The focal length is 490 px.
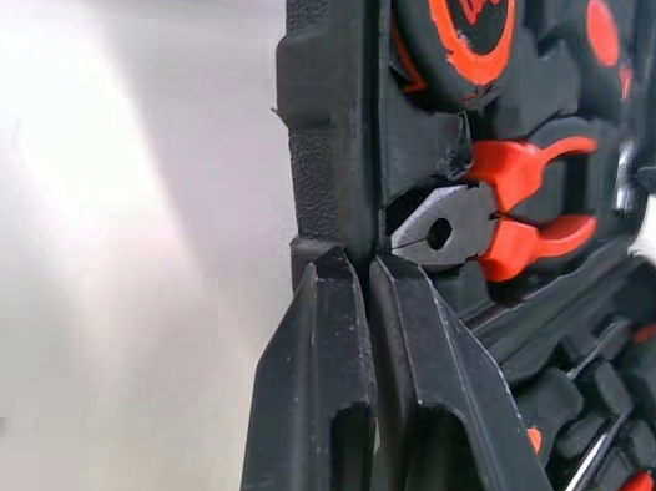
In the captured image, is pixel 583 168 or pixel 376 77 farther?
pixel 583 168

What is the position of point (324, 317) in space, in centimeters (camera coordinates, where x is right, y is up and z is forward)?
(-0.1, -1.0, 7.1)

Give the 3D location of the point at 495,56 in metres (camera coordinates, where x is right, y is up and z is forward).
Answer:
(0.040, 0.045, 0.117)

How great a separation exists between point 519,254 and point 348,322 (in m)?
0.096

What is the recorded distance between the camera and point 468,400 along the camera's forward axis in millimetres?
61

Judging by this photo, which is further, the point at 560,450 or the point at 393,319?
the point at 560,450

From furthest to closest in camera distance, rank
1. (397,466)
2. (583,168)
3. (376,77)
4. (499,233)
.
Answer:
(583,168), (499,233), (376,77), (397,466)

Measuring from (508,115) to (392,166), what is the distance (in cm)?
5.1

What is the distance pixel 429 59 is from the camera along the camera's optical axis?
0.102 metres

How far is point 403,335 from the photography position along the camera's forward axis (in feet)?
0.225

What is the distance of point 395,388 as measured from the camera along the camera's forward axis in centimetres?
6.6

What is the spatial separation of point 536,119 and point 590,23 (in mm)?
49

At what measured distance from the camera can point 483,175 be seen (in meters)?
0.134

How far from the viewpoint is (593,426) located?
181 mm

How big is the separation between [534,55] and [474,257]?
0.063 metres

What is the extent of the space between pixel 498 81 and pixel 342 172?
0.056 m

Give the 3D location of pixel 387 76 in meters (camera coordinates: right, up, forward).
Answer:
(0.011, 0.032, 0.092)

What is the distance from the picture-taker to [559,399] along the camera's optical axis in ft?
0.557

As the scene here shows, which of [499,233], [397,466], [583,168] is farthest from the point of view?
[583,168]

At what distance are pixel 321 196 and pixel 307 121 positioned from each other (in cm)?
1.5

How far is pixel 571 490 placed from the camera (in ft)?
0.567

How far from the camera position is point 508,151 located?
0.138 metres
